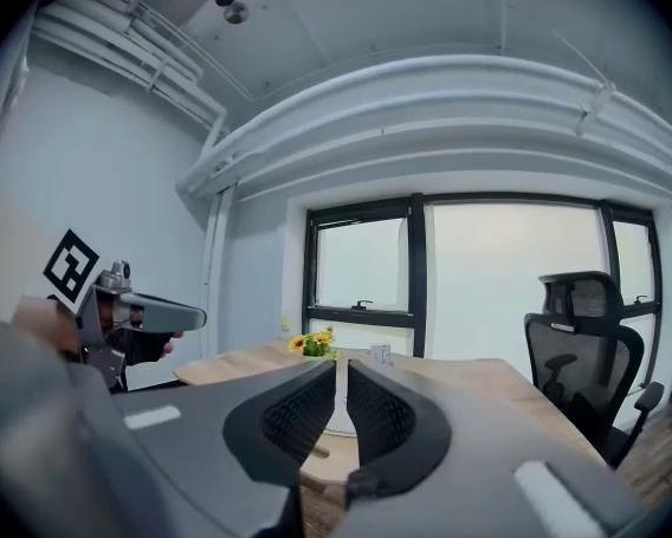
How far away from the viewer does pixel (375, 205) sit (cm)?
132.0 centimetres

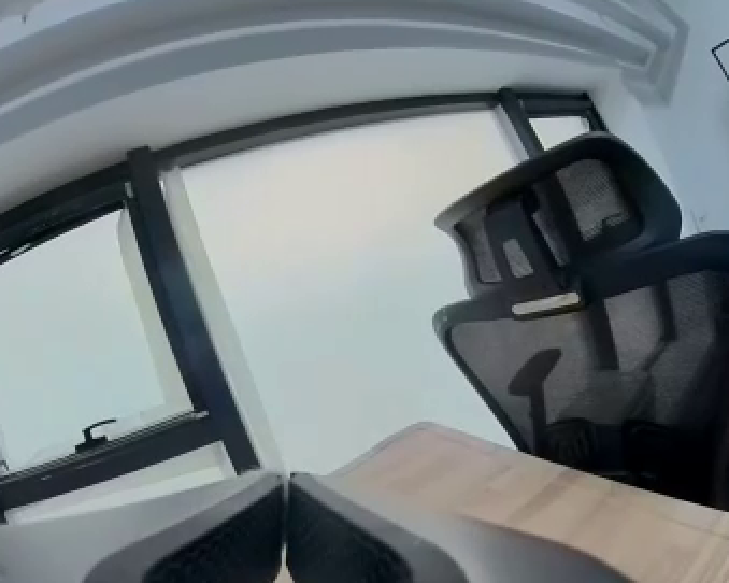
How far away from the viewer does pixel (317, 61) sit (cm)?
87.2 centimetres

